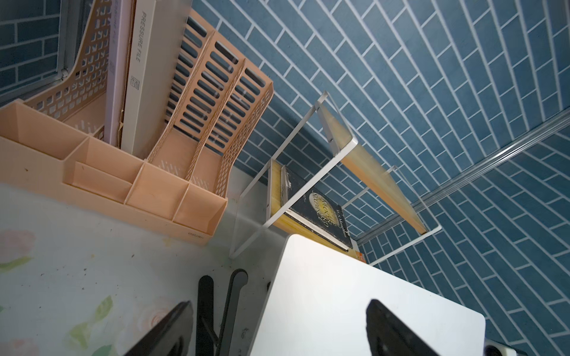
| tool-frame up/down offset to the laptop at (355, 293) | down by 7.0 cm |
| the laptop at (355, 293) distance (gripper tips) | 11.3 cm |
